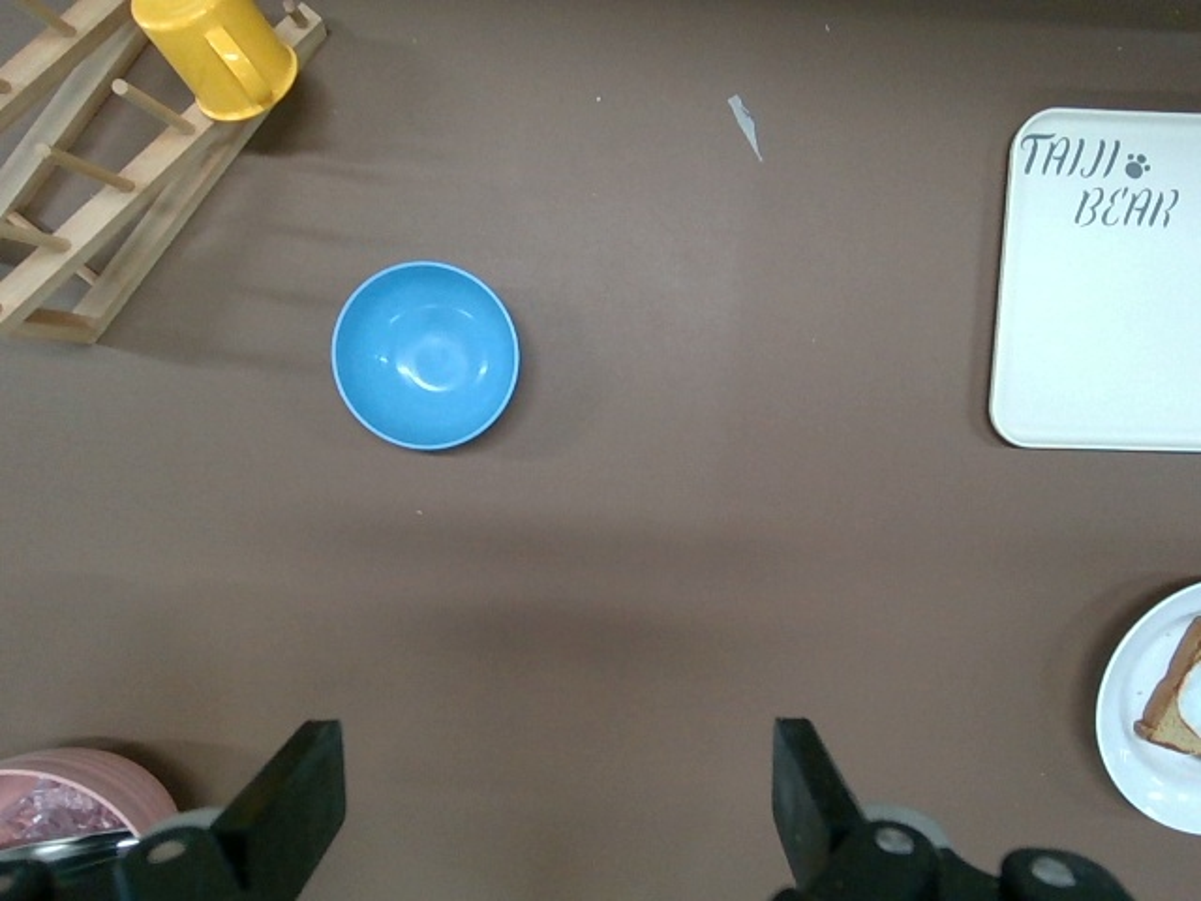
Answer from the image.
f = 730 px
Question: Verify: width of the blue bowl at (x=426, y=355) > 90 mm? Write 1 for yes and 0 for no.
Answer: 1

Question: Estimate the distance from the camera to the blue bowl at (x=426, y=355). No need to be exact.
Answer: It's 559 mm away.

